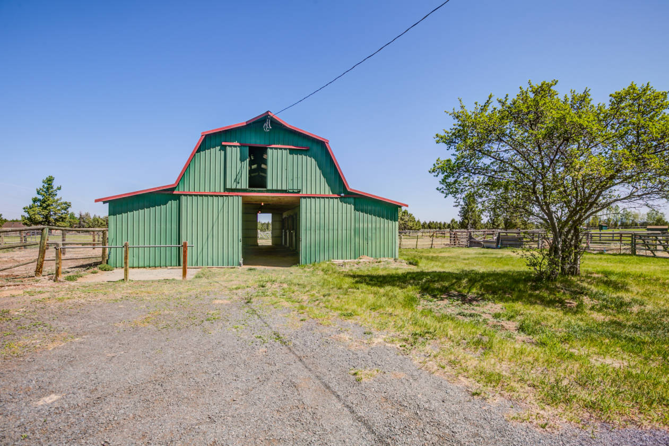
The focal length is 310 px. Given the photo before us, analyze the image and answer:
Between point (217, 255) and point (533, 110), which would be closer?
point (533, 110)

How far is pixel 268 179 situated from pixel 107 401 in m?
11.2

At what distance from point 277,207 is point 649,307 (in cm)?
1942

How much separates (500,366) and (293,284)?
6404mm

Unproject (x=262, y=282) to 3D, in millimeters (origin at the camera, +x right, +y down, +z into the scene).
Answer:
(-2248, 1857, 9656)

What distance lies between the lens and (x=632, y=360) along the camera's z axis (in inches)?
172

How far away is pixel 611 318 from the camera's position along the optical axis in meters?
6.43

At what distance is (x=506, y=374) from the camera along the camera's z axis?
384 cm

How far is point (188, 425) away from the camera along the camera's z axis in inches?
110

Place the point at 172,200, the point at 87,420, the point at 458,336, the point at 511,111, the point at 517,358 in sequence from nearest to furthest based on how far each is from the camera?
the point at 87,420
the point at 517,358
the point at 458,336
the point at 511,111
the point at 172,200

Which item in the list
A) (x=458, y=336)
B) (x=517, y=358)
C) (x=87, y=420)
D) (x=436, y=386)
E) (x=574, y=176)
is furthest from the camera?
(x=574, y=176)

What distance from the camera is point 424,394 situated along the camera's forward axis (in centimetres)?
337

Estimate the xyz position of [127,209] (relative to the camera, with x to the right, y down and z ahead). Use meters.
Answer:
(-8.29, -0.52, 12.32)

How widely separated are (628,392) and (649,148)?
7.86 m

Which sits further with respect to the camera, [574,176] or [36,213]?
[36,213]

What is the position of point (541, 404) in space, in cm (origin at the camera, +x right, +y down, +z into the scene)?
(215, 188, 319)

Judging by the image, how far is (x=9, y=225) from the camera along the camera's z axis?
5388 cm

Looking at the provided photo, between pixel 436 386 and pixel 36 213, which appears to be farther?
pixel 36 213

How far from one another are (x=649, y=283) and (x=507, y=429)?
10.4m

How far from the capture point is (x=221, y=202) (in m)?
13.2

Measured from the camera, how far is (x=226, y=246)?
1321cm

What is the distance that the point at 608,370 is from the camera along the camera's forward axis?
397cm

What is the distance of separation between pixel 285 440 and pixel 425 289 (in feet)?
23.1
